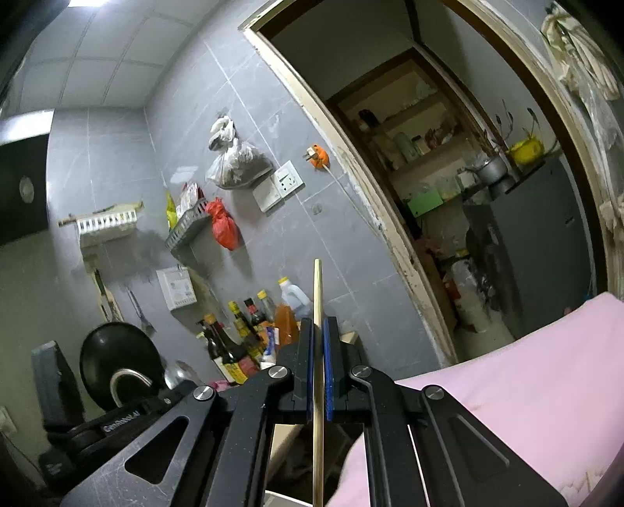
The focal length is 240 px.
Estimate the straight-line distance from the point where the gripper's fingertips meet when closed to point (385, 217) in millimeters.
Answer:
535

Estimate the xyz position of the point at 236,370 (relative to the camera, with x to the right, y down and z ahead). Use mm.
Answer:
(-243, 338, 678)

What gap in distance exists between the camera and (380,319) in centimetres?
67.2

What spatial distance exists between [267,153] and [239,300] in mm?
558

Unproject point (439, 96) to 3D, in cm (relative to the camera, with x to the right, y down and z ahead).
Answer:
(97.0, -129.3, 132.6)

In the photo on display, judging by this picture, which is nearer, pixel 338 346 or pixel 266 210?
pixel 338 346

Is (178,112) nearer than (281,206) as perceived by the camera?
No

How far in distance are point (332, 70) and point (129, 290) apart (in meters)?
2.09

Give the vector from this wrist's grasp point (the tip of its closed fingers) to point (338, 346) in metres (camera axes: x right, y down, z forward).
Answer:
(0.009, -0.003, -0.035)

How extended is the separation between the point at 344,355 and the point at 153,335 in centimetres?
86.5

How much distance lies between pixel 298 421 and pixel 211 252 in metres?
0.94

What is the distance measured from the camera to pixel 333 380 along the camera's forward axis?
7.6cm

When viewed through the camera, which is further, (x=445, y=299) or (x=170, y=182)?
(x=445, y=299)

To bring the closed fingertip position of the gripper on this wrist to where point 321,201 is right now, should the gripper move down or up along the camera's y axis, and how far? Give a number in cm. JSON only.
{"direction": "up", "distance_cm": 21.0}

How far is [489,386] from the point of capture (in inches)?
8.86

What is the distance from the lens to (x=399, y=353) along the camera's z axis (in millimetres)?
671

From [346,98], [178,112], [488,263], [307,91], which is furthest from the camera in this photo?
[346,98]

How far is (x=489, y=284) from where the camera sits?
126.7 cm

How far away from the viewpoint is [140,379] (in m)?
0.43

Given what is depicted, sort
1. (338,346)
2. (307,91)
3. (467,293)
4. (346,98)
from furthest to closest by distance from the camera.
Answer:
(346,98), (467,293), (307,91), (338,346)

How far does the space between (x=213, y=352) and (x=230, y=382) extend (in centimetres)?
11.8

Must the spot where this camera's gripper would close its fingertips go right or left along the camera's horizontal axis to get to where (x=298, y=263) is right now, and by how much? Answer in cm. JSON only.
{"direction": "left", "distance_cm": 4.7}

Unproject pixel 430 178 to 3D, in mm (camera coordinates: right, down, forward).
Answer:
(905, -662, 1618)

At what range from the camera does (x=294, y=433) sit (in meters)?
0.38

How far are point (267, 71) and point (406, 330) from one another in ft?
3.10

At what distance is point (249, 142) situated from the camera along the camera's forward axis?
2.299ft

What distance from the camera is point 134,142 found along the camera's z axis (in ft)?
2.83
